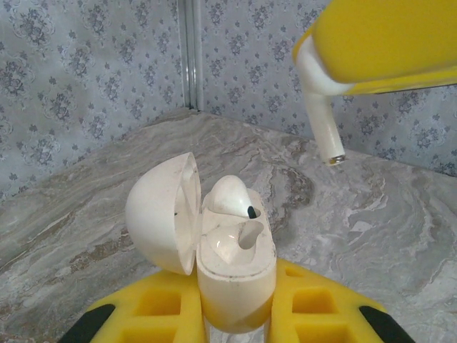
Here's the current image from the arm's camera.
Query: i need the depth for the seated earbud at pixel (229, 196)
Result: The camera is 0.086 meters from the seated earbud at pixel (229, 196).
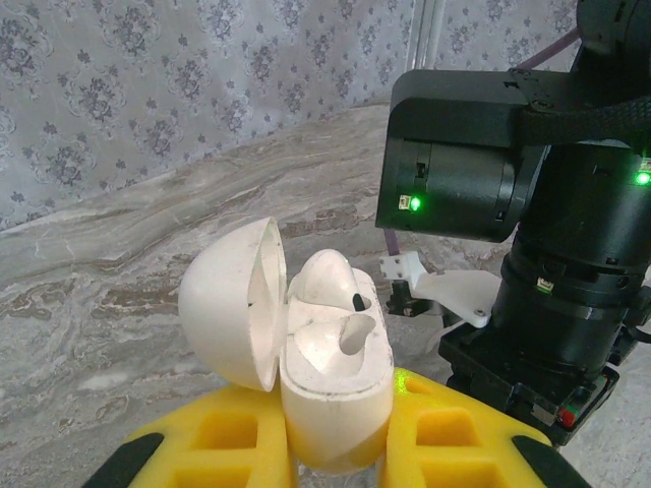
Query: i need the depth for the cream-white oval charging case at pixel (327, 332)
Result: The camera is 0.079 meters from the cream-white oval charging case at pixel (327, 332).
